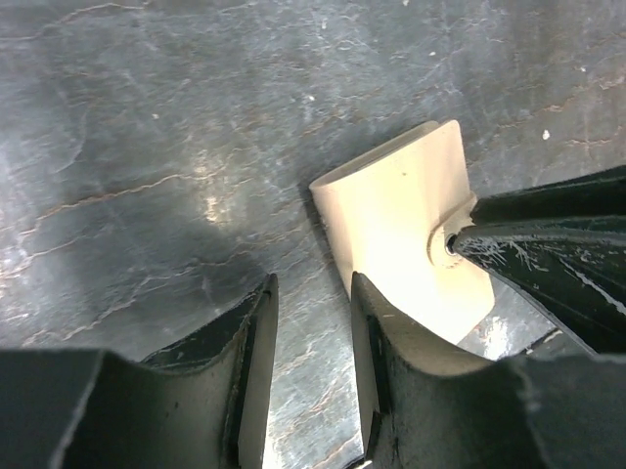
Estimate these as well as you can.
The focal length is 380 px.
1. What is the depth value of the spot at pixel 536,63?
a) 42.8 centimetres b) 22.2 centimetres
b
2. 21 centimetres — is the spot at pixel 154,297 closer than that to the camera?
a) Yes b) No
a
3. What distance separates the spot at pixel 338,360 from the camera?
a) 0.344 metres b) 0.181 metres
b
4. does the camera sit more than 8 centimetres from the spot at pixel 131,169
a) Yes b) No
a
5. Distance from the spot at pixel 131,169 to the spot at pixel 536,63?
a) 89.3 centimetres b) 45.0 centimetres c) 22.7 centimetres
c
